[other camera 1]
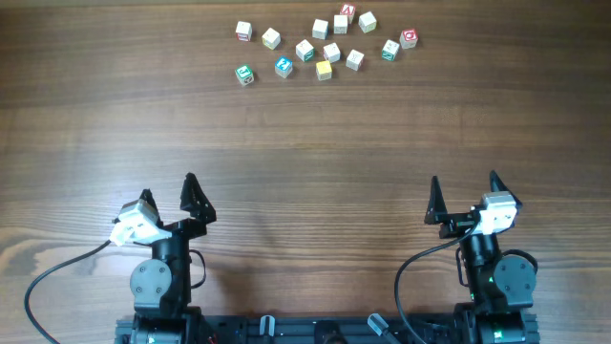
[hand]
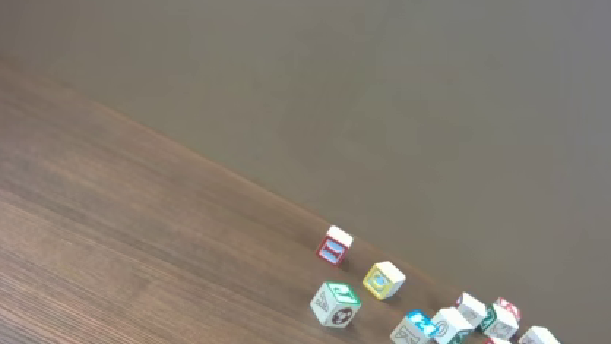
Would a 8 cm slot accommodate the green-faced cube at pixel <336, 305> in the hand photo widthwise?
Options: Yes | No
Yes
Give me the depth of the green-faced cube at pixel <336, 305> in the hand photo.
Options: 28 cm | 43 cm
43 cm
